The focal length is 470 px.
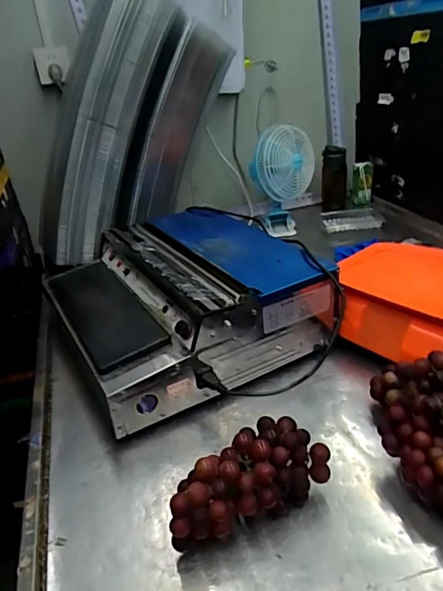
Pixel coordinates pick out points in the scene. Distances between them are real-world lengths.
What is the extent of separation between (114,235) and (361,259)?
59.6 centimetres

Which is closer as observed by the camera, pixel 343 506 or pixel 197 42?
pixel 343 506

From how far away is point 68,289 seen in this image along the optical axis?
111.8cm

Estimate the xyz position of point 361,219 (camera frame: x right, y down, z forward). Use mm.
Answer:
(454, -247, 1538)

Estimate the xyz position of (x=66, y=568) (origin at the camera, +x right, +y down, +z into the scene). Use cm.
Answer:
(-19.0, 33.5, 58.0)

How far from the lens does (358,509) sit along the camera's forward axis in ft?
1.99

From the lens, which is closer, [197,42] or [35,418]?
[35,418]

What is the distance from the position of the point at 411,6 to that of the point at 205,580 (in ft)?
4.58

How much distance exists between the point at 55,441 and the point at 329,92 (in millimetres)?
1457

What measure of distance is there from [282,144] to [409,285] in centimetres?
60.6

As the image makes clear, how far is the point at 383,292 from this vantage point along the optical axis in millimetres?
926

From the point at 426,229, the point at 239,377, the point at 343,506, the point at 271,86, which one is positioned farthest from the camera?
the point at 271,86

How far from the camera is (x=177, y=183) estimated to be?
1596mm

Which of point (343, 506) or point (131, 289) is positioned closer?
point (343, 506)

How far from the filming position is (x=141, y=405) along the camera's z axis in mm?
744

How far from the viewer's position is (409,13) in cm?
127.6

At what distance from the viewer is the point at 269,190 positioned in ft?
4.97

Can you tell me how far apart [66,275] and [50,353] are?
0.717 ft

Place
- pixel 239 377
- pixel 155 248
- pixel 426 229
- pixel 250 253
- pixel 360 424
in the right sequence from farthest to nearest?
pixel 426 229
pixel 155 248
pixel 250 253
pixel 239 377
pixel 360 424

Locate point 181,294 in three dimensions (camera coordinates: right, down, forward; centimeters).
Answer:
(-6.9, -0.2, 81.4)

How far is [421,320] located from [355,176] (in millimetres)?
1039

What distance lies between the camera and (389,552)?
0.54 metres

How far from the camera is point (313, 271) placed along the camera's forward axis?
2.740ft
